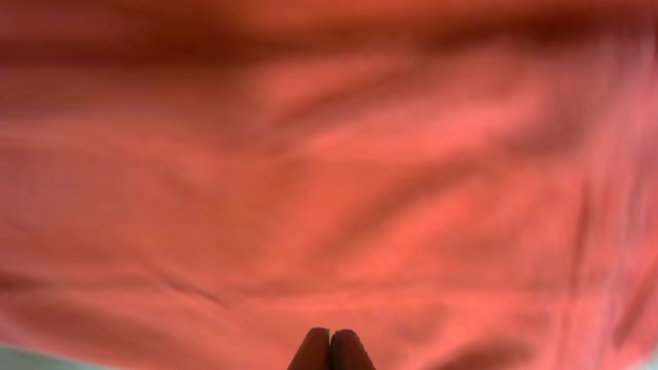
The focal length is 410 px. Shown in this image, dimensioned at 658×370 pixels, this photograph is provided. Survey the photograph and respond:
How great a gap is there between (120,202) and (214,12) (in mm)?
92

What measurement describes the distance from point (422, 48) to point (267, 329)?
0.137 metres

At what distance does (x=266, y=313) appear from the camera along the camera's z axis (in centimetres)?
18.6

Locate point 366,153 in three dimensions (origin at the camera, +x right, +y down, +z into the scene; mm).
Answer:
(14, -12, 159)

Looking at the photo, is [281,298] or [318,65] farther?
[281,298]

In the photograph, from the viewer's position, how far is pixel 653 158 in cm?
14.6

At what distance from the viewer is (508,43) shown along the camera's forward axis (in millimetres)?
141

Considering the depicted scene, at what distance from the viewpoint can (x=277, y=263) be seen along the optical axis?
0.178 m

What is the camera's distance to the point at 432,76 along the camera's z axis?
14.8cm

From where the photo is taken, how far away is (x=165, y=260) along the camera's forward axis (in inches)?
7.35

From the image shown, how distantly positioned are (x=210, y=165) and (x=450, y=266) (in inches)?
4.20

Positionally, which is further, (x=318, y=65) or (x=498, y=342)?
(x=498, y=342)

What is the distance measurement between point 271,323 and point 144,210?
76 mm

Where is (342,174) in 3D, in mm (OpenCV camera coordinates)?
(5, -4, 163)

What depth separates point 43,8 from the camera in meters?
0.159

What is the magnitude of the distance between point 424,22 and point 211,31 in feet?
0.252

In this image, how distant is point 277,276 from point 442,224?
0.074 m

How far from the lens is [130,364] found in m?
0.209

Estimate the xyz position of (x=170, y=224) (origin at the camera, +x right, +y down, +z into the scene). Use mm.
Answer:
(-69, 17, 181)

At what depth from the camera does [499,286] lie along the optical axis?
0.549 feet
